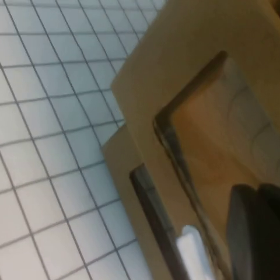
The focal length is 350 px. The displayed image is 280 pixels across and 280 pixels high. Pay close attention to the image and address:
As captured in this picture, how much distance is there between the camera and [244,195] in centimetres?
10.2

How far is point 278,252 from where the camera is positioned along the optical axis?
64mm

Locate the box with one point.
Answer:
(200,57)

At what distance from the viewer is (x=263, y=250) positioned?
0.066 m

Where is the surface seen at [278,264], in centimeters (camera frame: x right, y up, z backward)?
(2.2, -1.9, -5.6)

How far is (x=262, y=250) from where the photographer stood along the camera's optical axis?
66mm

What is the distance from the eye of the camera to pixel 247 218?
0.285 feet

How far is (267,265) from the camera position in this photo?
5.6cm

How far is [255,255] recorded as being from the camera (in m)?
0.062

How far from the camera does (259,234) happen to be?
0.075 meters
